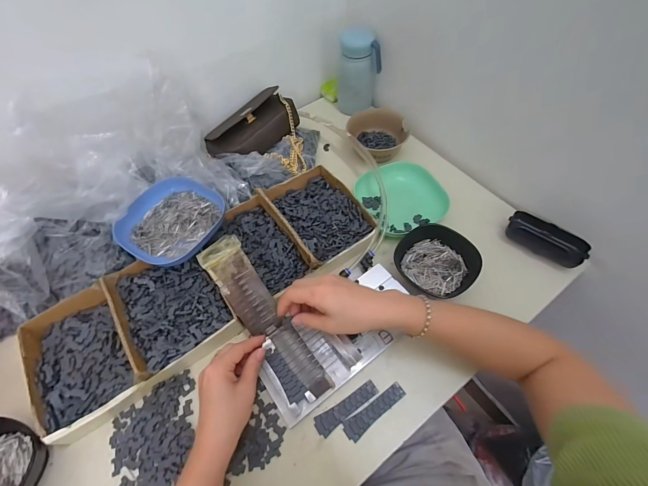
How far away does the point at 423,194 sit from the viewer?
518 millimetres

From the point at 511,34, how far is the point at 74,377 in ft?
2.509

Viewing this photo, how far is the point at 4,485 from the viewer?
33.9 cm

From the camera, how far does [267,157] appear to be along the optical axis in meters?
0.544

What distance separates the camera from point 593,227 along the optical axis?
40.9 centimetres

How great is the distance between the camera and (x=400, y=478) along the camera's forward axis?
0.469 meters

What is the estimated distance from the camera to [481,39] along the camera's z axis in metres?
0.512

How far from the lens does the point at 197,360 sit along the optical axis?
422mm

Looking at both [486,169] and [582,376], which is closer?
[582,376]

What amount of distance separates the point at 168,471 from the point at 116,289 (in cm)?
23.8

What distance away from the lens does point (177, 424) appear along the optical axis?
0.377 m

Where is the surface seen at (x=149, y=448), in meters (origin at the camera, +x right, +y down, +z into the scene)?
(-0.203, 0.239, 0.364)

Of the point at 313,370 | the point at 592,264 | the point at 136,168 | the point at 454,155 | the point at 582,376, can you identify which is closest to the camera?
the point at 582,376

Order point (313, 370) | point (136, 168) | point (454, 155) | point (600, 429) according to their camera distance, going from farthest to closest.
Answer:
1. point (454, 155)
2. point (136, 168)
3. point (313, 370)
4. point (600, 429)

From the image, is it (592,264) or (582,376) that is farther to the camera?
(592,264)

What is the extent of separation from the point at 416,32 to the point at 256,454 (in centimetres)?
73.9

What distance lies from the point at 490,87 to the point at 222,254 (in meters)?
0.509

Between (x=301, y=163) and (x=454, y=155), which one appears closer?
(x=301, y=163)

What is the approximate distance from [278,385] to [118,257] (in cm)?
29.8

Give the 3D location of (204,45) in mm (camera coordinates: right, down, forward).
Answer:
(-212, -350, 561)

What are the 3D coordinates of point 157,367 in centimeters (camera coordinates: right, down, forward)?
(-20.1, 15.0, 37.7)

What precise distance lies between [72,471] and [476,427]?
88.8 centimetres

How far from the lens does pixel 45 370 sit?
39.1 centimetres
